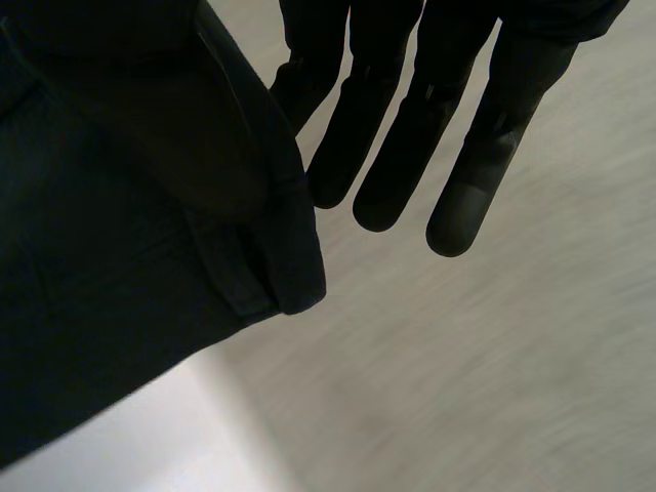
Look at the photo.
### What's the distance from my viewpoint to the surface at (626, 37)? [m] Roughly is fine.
0.51 meters.

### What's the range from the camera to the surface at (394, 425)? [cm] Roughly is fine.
54 centimeters.

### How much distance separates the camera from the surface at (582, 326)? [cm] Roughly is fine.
50 centimeters.

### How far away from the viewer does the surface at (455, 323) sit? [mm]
530 millimeters.

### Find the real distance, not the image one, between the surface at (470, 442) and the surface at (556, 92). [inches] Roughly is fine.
18 inches.

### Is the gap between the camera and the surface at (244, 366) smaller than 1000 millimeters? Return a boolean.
True

